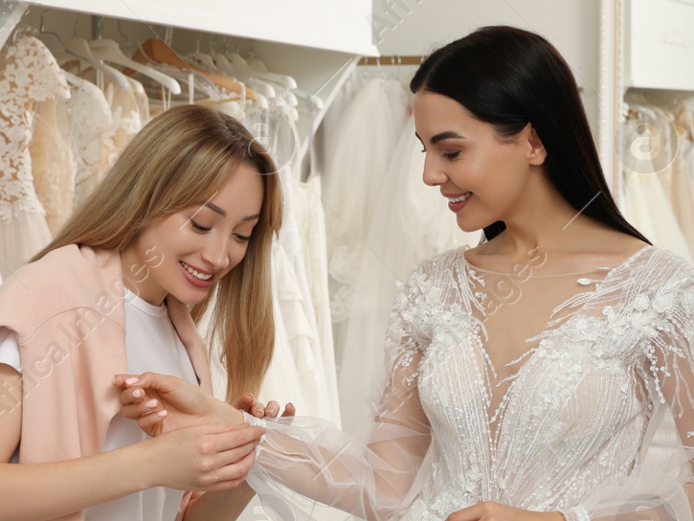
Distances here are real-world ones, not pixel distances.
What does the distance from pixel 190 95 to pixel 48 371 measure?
1.67 m

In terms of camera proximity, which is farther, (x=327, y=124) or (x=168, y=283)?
(x=327, y=124)

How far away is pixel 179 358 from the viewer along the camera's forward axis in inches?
69.7

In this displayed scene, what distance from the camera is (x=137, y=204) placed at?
5.37 ft

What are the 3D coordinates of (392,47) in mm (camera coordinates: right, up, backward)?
(163, 740, -4599)

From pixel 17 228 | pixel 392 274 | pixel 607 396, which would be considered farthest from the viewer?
pixel 392 274

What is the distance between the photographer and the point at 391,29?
461cm

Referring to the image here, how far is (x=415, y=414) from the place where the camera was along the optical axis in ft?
6.03

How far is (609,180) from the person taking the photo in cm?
441

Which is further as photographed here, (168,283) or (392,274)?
(392,274)

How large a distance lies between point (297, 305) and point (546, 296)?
4.81 ft

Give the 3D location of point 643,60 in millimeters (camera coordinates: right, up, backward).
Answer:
(982, 661, -4298)

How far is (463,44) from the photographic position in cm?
173

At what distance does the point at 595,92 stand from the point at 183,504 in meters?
2.90

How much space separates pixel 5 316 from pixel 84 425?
17cm

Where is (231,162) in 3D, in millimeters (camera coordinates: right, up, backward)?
(-143, 122, -1659)

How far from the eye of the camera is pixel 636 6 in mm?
4283

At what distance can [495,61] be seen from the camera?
170cm

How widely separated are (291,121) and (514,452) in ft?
5.76

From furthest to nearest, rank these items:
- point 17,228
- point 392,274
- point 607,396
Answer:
point 392,274
point 17,228
point 607,396

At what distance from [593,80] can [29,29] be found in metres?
2.21

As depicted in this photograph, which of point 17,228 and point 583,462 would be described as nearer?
point 583,462

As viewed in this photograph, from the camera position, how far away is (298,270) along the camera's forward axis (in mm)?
3208
